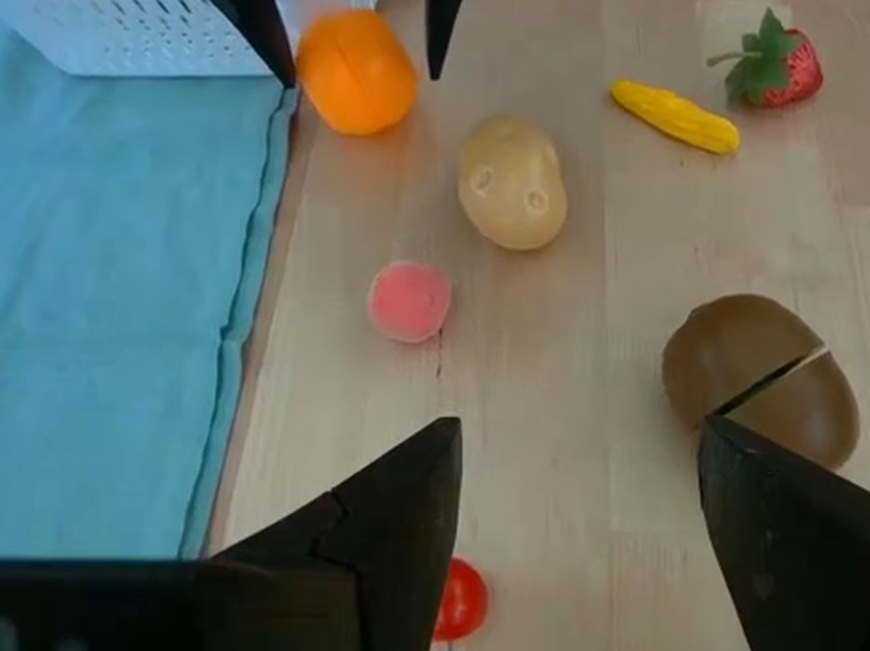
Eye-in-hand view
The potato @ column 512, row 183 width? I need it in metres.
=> 0.040m.
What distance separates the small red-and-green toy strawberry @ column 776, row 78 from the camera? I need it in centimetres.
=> 25.5cm.
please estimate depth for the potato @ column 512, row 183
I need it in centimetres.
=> 23.3cm.
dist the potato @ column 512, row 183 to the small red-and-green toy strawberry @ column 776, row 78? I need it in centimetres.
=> 12.4cm.
